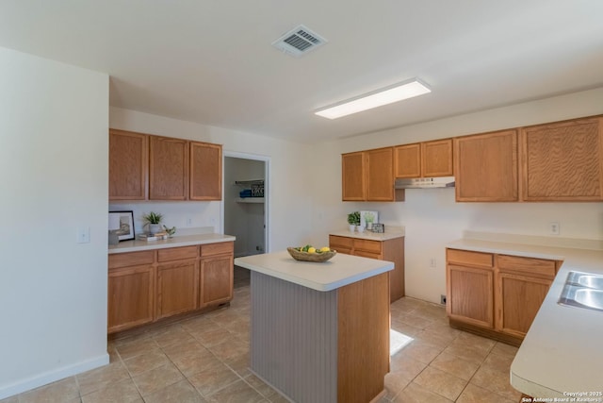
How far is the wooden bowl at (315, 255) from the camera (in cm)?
216.2
